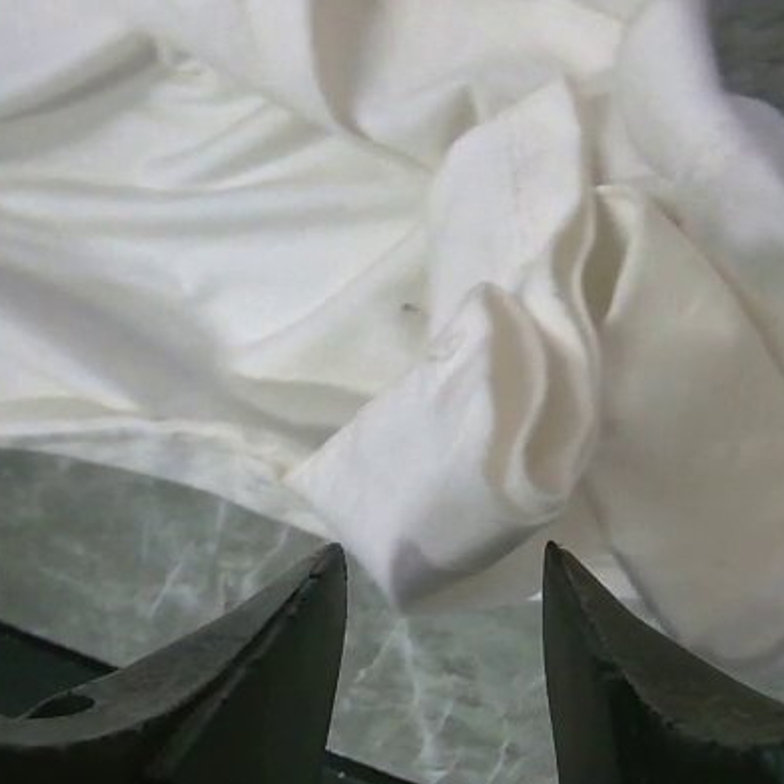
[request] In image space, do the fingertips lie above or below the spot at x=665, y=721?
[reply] In the shot, the fingertips are above the spot at x=665, y=721.
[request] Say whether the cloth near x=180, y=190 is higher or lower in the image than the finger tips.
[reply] The cloth near x=180, y=190 is higher in the image.
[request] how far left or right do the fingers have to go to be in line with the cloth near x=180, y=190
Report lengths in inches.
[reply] Close to 3.7 in to the left.
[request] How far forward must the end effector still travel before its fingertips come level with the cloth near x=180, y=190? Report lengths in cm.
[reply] Still 15.8 cm.
